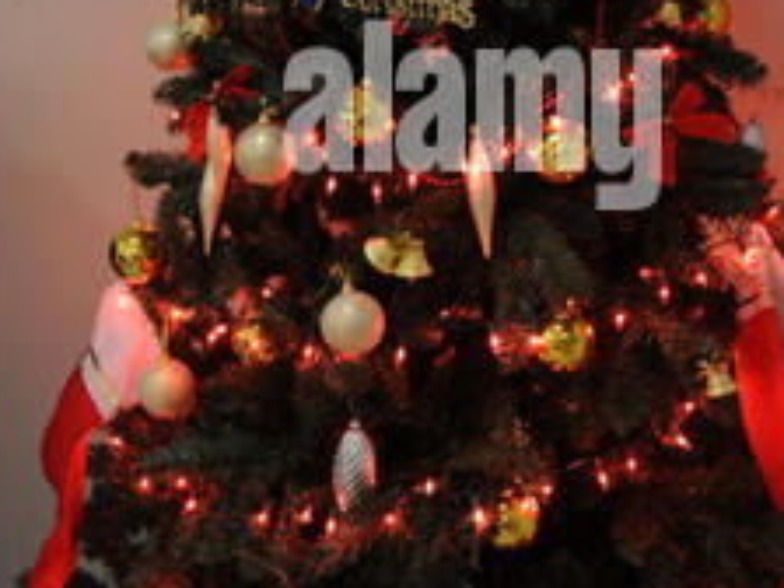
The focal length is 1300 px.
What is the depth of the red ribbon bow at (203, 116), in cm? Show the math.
Opposite edges: (246, 66), (186, 155)
True size ~ 12.9 cm
Apparent size = sqrt((246 - 186)**2 + (155 - 66)**2) = 107 px
Distance from the camera = focal length * true size / apparent size = 1300 * 12.9 / 107 = 156.7 cm
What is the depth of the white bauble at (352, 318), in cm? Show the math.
Opposite edges: (350, 284), (350, 361)
True size ~ 8.1 cm
Apparent size = 361 - 284 = 77 px
Distance from the camera = focal length * true size / apparent size = 1300 * 8.1 / 77 = 136.8 cm
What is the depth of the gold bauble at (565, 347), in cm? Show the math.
Opposite edges: (565, 315), (565, 372)
True size ~ 6.1 cm
Apparent size = 372 - 315 = 57 px
Distance from the camera = focal length * true size / apparent size = 1300 * 6.1 / 57 = 139.1 cm
